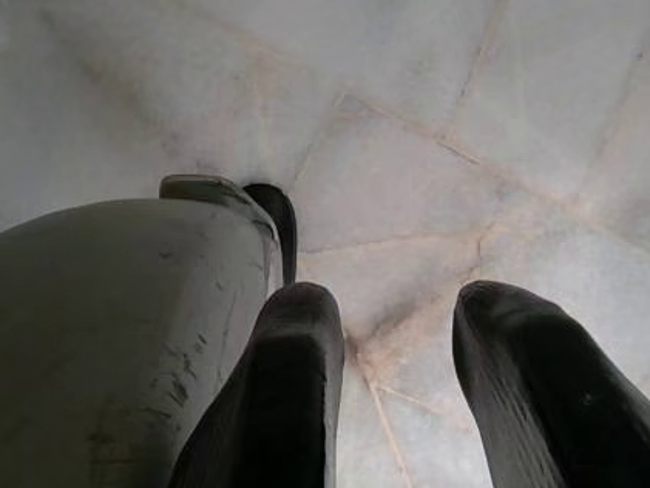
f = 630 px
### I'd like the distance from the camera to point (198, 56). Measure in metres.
0.606

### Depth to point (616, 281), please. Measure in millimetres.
628

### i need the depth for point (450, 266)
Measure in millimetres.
621

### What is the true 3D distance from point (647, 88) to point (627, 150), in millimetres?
64

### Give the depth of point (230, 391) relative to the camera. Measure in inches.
2.4

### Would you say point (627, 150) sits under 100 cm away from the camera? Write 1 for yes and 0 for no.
1

